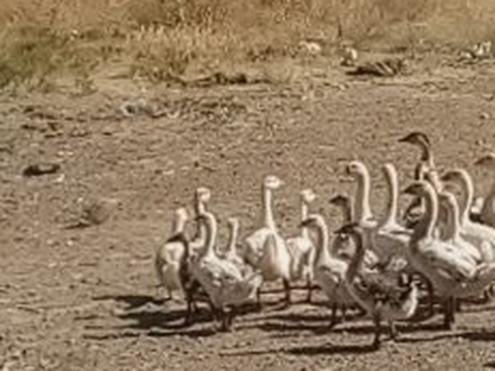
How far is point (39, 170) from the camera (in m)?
13.500
